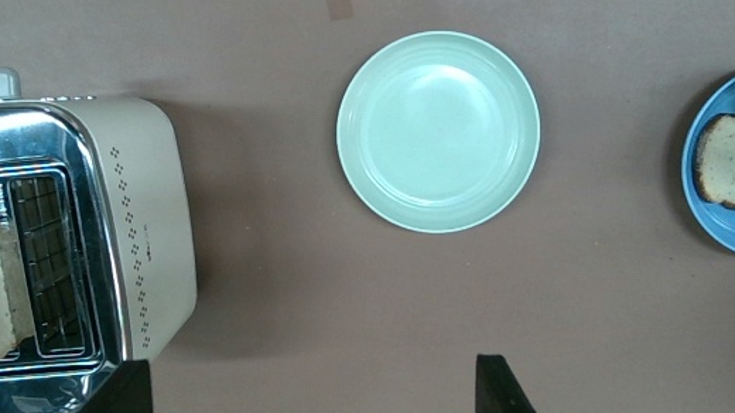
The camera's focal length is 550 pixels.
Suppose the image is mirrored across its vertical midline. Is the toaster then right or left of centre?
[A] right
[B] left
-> [A]
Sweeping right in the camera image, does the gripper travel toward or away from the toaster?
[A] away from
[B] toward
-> [A]
